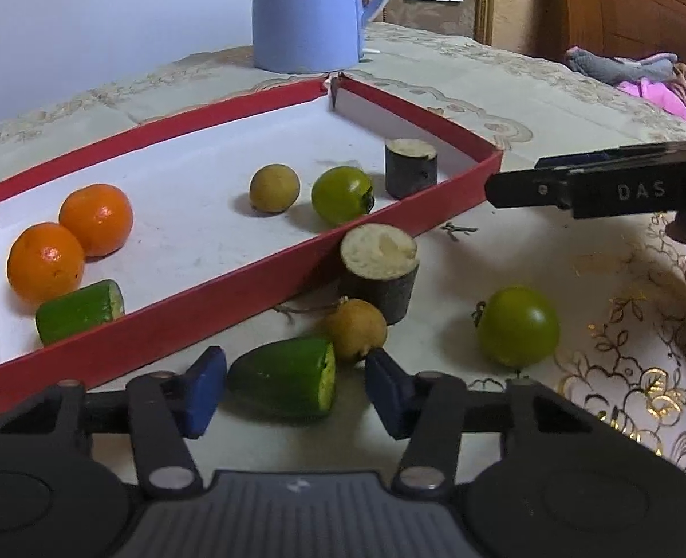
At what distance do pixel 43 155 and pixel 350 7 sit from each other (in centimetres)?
42.0

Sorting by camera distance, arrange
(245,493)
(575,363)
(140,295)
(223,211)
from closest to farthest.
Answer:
1. (245,493)
2. (575,363)
3. (140,295)
4. (223,211)

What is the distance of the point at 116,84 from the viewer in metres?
0.512

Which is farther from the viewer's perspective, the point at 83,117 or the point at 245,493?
the point at 83,117

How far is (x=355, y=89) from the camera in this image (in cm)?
35.1

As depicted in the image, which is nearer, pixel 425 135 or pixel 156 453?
pixel 156 453

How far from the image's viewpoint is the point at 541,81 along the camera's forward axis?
0.540 metres

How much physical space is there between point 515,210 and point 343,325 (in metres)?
0.166

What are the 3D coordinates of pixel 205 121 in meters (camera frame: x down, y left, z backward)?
(-0.125, 0.108, -0.311)

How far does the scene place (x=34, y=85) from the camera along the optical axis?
83.1 cm

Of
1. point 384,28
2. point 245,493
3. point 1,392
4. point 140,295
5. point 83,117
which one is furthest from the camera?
point 384,28

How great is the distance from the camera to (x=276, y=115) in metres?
0.345

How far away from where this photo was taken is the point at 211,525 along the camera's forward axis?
52mm

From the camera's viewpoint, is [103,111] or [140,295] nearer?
[140,295]

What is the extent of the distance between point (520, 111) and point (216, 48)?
893mm

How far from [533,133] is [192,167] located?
0.320 m

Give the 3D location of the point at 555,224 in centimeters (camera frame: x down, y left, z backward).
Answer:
(-3.4, -14.2, -25.7)

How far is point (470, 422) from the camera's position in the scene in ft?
0.315

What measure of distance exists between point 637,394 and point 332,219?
18.2 cm

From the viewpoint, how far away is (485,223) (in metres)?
0.256

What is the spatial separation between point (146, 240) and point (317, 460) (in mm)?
162

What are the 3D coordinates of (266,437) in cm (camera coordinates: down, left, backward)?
(5.9, 2.7, -14.8)

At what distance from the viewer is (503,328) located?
16.2 cm
